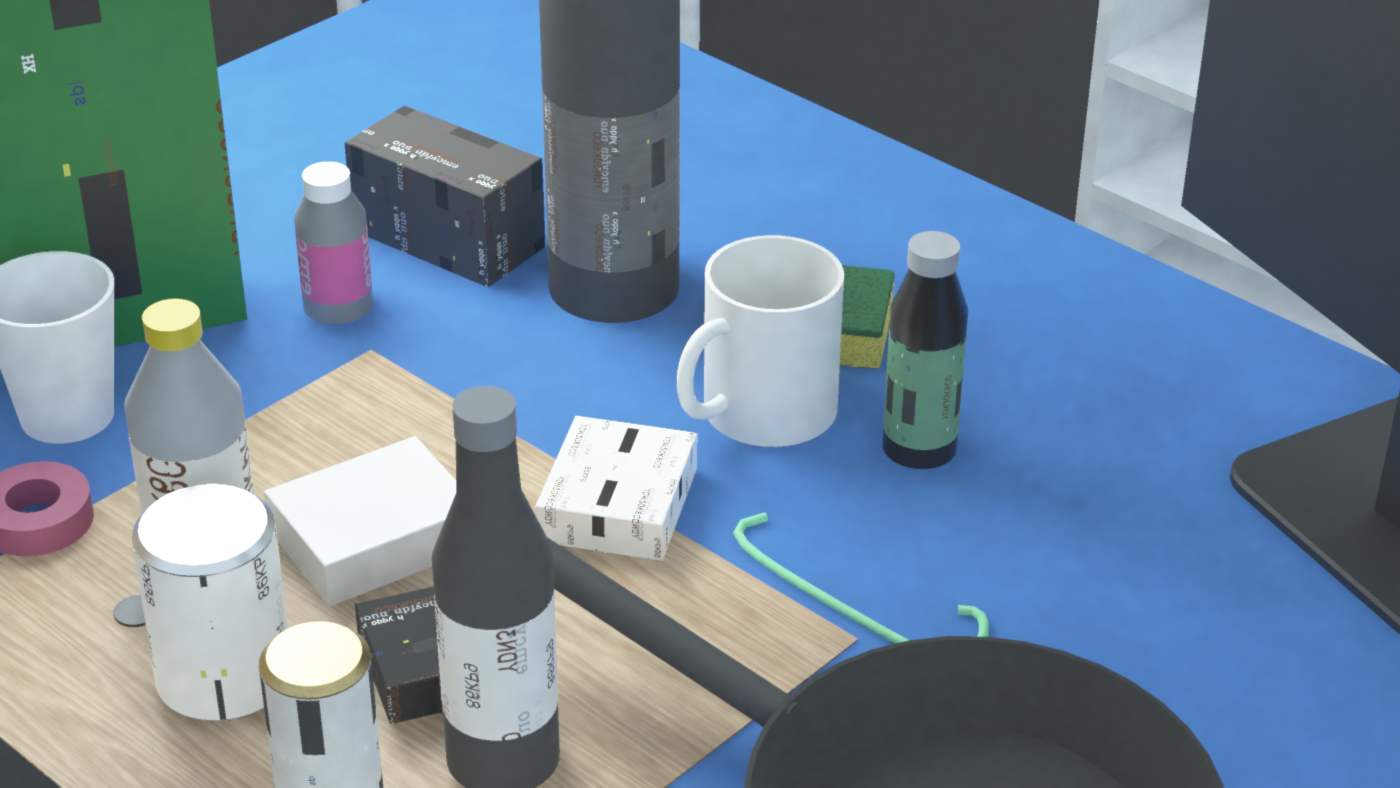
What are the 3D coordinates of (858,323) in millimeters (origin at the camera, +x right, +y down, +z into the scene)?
(101, -45, 1609)

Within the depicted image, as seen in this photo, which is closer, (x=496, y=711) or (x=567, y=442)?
(x=496, y=711)

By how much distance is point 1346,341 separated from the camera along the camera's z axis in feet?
9.010

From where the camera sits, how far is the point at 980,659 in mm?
1347

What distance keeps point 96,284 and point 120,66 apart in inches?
5.30

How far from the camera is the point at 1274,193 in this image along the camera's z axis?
5.044 ft

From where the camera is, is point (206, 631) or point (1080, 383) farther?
point (1080, 383)

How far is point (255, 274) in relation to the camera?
1706 mm

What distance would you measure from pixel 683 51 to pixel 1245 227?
1.804 ft

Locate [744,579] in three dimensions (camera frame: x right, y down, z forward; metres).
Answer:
(0.026, 0.107, 1.452)

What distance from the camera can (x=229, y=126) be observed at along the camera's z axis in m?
1.865

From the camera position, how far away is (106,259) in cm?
159.7

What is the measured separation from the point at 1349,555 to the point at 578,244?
1.712 ft

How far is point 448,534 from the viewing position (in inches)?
48.52

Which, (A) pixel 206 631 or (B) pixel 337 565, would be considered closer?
(A) pixel 206 631

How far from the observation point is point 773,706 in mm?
1306

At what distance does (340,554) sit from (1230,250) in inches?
56.95
